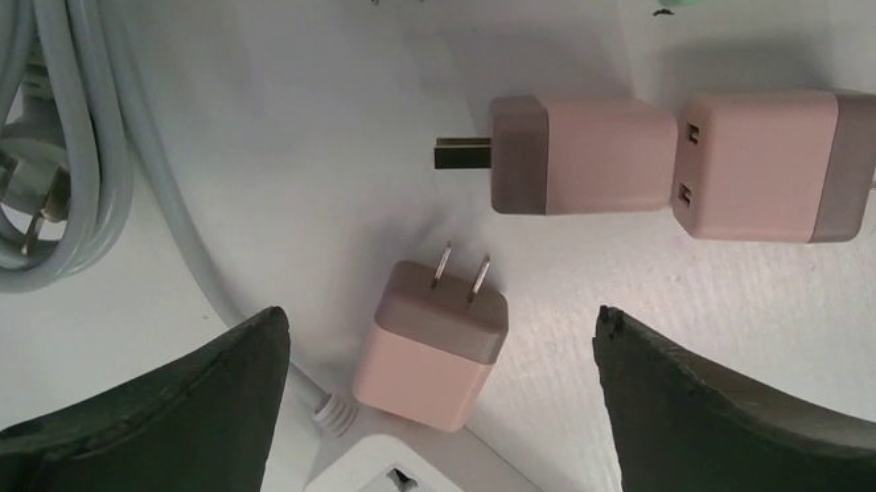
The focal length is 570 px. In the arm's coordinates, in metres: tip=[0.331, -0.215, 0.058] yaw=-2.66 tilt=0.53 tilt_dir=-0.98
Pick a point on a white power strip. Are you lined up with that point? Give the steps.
White power strip: pixel (414, 488)
Where the gripper would land: (450, 252)
Gap right in the image ≈ -0.011 m
Gap up in the image ≈ -0.078 m
Image right, in the arm's axes = (cos(yaw), sin(yaw)) = (cos(-2.66), sin(-2.66)) = (-0.886, -0.463)
Image up, in the arm's axes = (-sin(yaw), cos(yaw)) = (0.463, -0.886)
Move = gap right · image right + gap up · image up = -0.011 · (-0.886, -0.463) + (-0.078) · (0.463, -0.886) = (-0.026, 0.074) m
Target = tip + move = (0.331, -0.215) + (-0.026, 0.074) = (0.305, -0.141) m
Distance to move = √((-0.026)² + 0.074²) = 0.078 m
Lined up (within 0.02 m)? 0.078 ≥ 0.02, so no
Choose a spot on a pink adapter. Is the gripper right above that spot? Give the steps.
Pink adapter: pixel (441, 316)
Where the gripper would land: (450, 252)
Gap right in the image ≈ -0.002 m
Gap up in the image ≈ -0.012 m
Image right, in the arm's axes = (cos(yaw), sin(yaw)) = (cos(-2.66), sin(-2.66)) = (-0.886, -0.463)
Image up, in the arm's axes = (-sin(yaw), cos(yaw)) = (0.463, -0.886)
Move = gap right · image right + gap up · image up = -0.002 · (-0.886, -0.463) + (-0.012) · (0.463, -0.886) = (-0.004, 0.012) m
Target = tip + move = (0.331, -0.215) + (-0.004, 0.012) = (0.327, -0.203) m
Distance to move = √((-0.004)² + 0.012²) = 0.013 m
Lined up (within 0.02 m)? 0.013 < 0.02, so yes
